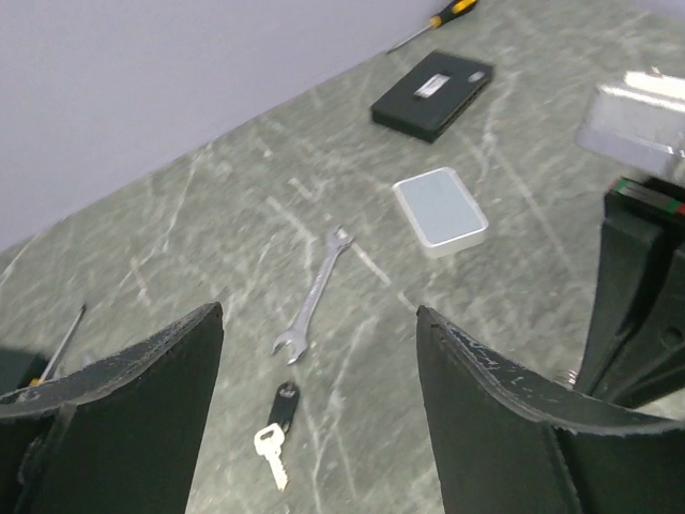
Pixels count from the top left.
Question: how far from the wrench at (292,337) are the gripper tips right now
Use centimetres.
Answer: About 31.5cm.

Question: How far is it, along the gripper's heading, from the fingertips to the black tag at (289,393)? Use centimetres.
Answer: About 9.1cm.

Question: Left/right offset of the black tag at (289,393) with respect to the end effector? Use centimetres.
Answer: 3.8cm to the left.

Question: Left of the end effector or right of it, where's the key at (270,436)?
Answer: Left.

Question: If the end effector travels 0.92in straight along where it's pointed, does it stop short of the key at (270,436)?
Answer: Yes.

